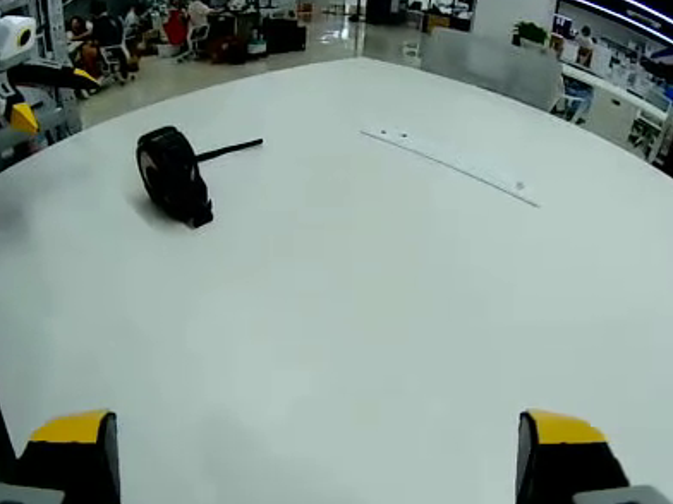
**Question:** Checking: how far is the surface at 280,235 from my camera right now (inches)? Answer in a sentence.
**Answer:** The surface at 280,235 appears at a camera distance of 13.8 inches.

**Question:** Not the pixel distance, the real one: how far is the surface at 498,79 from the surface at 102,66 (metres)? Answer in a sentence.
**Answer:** Taking depth into account, the surface at 498,79 and the surface at 102,66 are 4.551 metres apart.

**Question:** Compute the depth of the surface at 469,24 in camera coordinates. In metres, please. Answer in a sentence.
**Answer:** The range from the camera to the surface at 469,24 is 4.363 metres.

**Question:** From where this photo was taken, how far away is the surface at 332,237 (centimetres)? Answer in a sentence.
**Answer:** Seen from the camera, the surface at 332,237 lies at a depth of 35.2 centimetres.

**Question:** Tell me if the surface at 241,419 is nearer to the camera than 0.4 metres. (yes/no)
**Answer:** Yes.

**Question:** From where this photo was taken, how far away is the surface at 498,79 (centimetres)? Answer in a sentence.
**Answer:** The distance from the camera to the surface at 498,79 is 93.4 centimetres.

